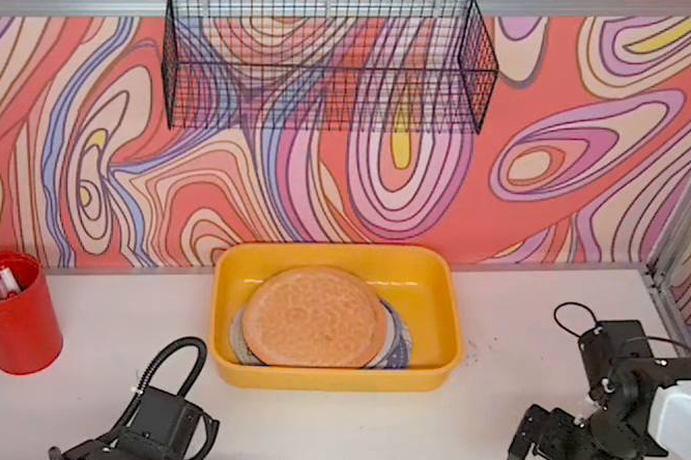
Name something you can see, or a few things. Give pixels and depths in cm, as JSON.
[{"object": "red cylindrical cup", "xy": [10, 295], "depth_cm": 102.1}]
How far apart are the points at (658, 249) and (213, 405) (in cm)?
76.8
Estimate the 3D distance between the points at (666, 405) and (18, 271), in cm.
81.5
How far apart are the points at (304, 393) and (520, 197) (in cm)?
45.7
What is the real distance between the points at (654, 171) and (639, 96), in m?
0.14
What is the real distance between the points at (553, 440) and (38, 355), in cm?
71.6
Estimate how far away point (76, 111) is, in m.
1.05
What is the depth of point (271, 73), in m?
1.02
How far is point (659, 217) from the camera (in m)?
1.20
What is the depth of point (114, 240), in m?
1.22
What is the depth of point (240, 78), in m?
1.02
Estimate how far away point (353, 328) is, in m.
1.11
